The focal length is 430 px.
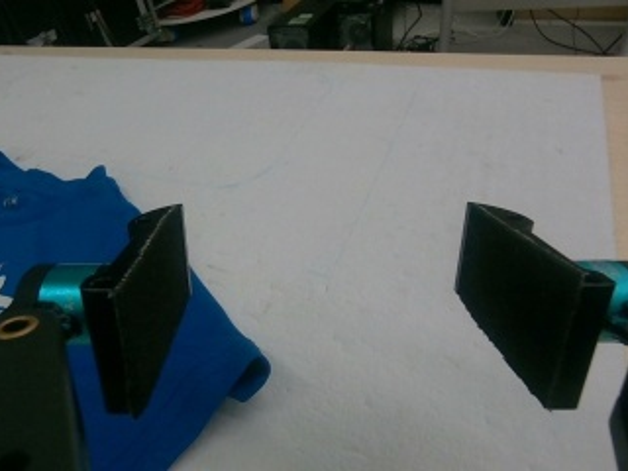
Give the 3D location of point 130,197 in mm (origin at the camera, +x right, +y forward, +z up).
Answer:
(-126, 284, 26)

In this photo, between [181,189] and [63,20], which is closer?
[181,189]

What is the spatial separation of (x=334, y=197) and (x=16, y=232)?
0.681 feet

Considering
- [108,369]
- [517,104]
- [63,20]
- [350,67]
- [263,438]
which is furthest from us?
[63,20]

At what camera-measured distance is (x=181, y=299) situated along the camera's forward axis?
0.331ft

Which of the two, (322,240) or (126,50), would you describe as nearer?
(322,240)

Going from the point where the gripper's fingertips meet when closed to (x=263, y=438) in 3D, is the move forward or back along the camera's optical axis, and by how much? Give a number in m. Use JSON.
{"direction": "forward", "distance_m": 0.047}

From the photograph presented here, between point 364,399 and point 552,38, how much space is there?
2252mm

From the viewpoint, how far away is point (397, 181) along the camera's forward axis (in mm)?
264

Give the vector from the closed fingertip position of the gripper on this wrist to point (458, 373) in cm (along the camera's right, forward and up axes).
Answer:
(5.6, 5.9, -4.8)

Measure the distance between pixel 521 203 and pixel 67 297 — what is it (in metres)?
0.229

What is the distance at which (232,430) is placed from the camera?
16.3 cm

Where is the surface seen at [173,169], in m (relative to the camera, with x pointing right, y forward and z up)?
(-0.102, 0.303, 0.048)

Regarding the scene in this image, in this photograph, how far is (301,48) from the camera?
1.543 m

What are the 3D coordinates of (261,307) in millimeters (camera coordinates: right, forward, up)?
(-25, 205, -35)

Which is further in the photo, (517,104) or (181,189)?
(517,104)

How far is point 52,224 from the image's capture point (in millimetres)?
263

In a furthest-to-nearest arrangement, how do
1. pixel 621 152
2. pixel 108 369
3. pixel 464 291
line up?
1. pixel 621 152
2. pixel 464 291
3. pixel 108 369

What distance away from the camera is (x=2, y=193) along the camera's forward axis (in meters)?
0.295

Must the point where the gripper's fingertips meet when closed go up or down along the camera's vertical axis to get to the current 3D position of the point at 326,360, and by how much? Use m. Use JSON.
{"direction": "down", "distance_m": 0.046}

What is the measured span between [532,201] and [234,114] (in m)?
0.233

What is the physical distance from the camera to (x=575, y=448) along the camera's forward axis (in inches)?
5.87

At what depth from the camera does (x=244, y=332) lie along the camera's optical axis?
0.195 m

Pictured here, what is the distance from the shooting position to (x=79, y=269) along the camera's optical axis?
0.257 ft

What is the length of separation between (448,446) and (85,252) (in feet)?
0.695

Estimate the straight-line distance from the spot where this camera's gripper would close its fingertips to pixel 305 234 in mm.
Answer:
126

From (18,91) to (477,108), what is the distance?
19.31 inches
